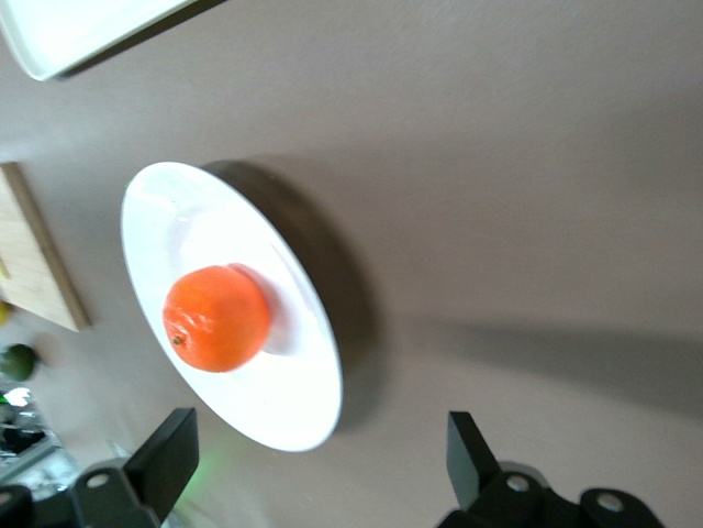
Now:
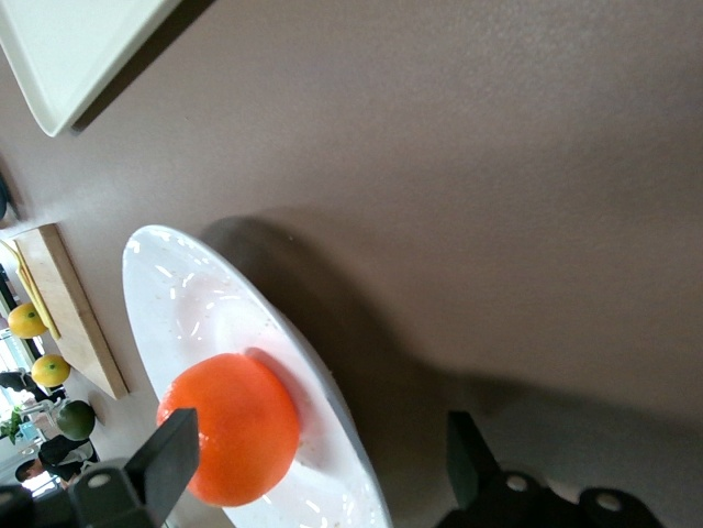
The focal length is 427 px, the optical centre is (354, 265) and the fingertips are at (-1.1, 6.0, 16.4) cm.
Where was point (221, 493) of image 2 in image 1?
[214, 360]
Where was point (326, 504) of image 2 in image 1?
[287, 377]
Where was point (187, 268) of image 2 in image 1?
[185, 198]
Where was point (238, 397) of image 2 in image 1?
[227, 292]
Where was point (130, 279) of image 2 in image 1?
[128, 208]
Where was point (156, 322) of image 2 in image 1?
[149, 245]
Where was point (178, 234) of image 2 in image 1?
[189, 169]
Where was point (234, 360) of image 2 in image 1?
[222, 269]
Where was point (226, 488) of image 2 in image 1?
[219, 356]
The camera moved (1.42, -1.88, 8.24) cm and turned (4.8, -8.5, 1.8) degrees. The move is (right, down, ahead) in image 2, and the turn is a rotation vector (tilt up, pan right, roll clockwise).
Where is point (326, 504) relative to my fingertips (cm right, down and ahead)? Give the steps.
Same point in image 1: (287, 377)
Lens distortion: small
Corrected for the turn = (287, 377) rotated by (-4.8, 8.5, -1.8) degrees = (354, 416)
Shift in y = 416 - 504 = -88 px
Pixels from centre = 416 - 265 = 151 px
Depth = (focal length * move down - pixels from centre * move ahead) / shift = (427 * (-1.88) - 151 * 8.24) / (-88) = (-802.76 - 1244.24) / (-88) = -2047 / (-88) = 23.3 cm
Right of the camera = (x - centre x) * depth / focal length = (326 - 354) * 23.3 / 427 = -1.5 cm
Down from the camera = (y - centre y) * depth / focal length = (504 - 265) * 23.3 / 427 = 13.0 cm
From the fingertips = (right, down, depth) - fingertips = (-1.5, 13.0, 23.3) - (-1.1, 6.0, 16.4) = (-0.4, 7.0, 6.9) cm
Is that point where the fingertips would close? no
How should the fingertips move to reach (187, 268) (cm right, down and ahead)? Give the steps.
Same point in image 1: (185, 198)
Lens distortion: small
Corrected for the turn = (185, 198) rotated by (-4.8, 8.5, -1.8) degrees = (255, 241)
Shift in x = 255 - 187 = 68 px
Pixels from centre = 255 - 354 = -99 px
Depth = (focal length * move right - pixels from centre * move ahead) / shift = (427 * 1.42 - (-99) * 8.24) / 68 = (606.34 - (-815.76)) / 68 = 1422.1 / 68 = 20.9 cm
Right of the camera = (x - centre x) * depth / focal length = (187 - 354) * 20.9 / 427 = -8.2 cm
Down from the camera = (y - centre y) * depth / focal length = (268 - 265) * 20.9 / 427 = 0.1 cm
From the fingertips = (right, down, depth) - fingertips = (-8.2, 0.1, 20.9) - (-1.1, 6.0, 16.4) = (-7.1, -5.9, 4.5) cm
Is that point where the fingertips would close? no
